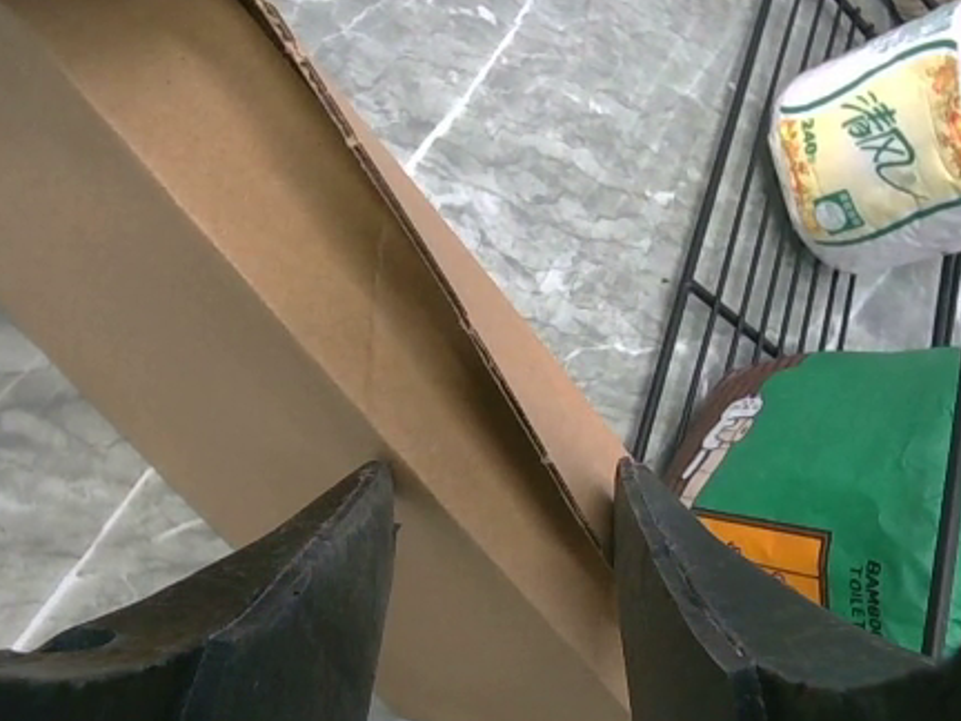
Tell me whether the green packet at pixel (813, 459) is left or right of the box at pixel (125, 147) in the image.
Right
Direction in the image for moving the box at pixel (125, 147) to the green packet at pixel (813, 459)? Answer up or down.
Down
To reach where the green packet at pixel (813, 459) sits, must the box at pixel (125, 147) move closer to the camera or farther from the camera?
Farther
